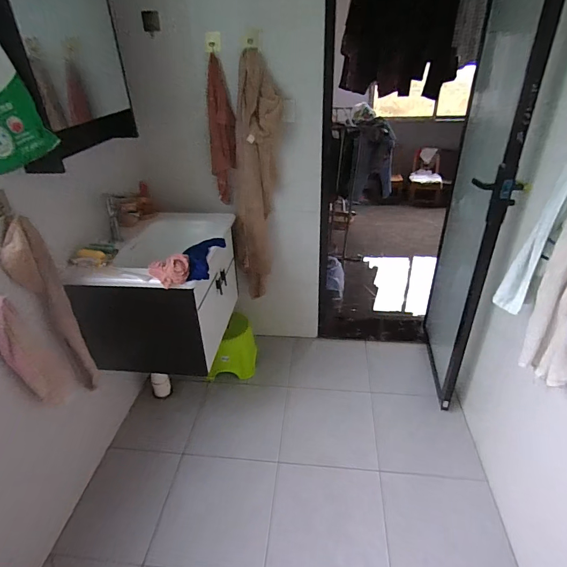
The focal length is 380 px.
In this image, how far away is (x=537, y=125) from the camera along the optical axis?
42.42 inches

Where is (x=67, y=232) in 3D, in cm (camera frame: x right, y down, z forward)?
(-87.0, -20.6, 153.0)

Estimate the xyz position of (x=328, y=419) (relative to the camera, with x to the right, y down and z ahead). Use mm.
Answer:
(199, 598, 1672)

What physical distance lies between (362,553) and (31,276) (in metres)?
1.35

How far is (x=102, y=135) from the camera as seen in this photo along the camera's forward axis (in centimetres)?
154.6

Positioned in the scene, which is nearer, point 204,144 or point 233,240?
point 204,144

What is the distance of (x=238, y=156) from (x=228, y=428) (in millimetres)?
1164

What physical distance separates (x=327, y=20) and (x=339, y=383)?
1.55m

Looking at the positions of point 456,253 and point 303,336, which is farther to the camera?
point 303,336

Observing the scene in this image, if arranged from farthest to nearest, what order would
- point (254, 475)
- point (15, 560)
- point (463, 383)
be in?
1. point (463, 383)
2. point (254, 475)
3. point (15, 560)

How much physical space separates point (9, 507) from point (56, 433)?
0.735 feet

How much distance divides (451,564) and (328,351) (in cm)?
104.7

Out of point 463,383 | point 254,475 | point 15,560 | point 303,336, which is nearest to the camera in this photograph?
point 15,560

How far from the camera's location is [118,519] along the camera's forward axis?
1.37 metres

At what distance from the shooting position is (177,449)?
1.60 meters

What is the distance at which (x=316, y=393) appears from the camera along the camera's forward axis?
182.3 cm

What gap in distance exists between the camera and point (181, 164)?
1657 millimetres

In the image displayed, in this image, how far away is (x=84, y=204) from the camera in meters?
1.57

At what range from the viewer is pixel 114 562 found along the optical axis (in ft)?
4.12

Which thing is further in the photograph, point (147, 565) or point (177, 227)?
point (177, 227)

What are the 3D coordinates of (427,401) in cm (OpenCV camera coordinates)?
(65.2, 53.1, 171.4)

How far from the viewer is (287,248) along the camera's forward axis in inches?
74.33

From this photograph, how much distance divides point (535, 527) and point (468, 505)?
0.25 m
